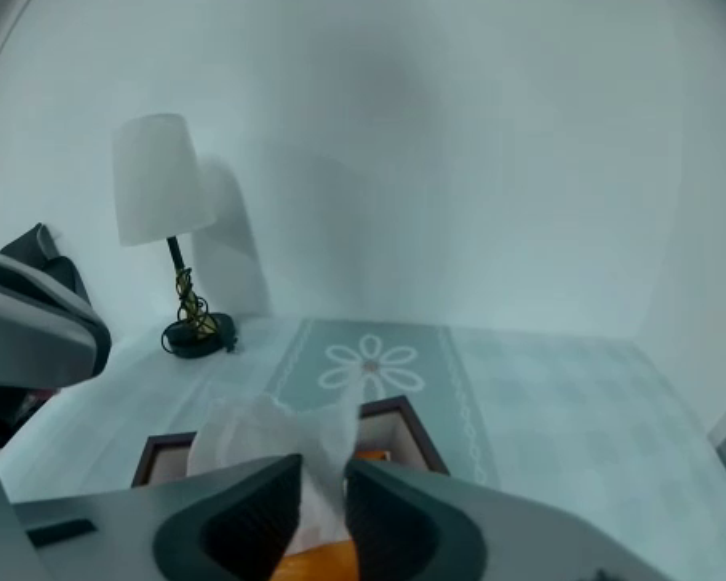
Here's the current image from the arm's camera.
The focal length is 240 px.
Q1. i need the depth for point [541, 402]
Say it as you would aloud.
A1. Two hundred eighty millimetres.

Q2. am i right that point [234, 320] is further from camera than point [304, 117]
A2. Yes.

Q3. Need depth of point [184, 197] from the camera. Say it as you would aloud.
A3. Two hundred eighty-two millimetres.

